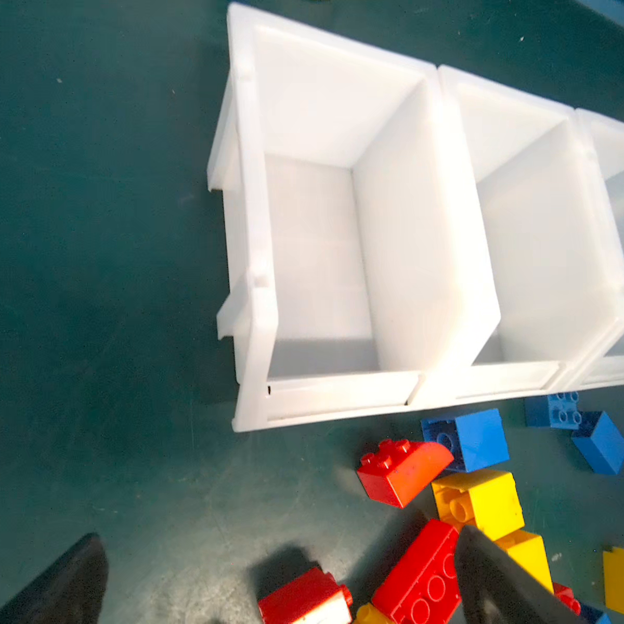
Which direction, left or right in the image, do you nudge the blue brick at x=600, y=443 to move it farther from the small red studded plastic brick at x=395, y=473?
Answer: right
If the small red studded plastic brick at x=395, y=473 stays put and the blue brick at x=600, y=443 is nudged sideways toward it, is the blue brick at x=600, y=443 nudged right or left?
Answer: left
